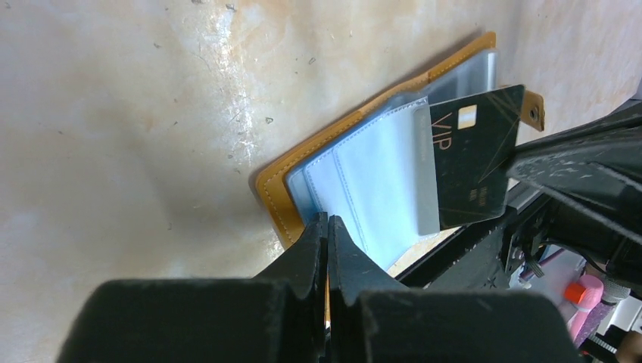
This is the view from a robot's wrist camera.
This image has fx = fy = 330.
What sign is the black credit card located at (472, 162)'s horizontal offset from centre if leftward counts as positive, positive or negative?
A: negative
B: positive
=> A: negative
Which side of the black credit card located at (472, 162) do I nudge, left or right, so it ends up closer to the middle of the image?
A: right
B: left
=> A: right
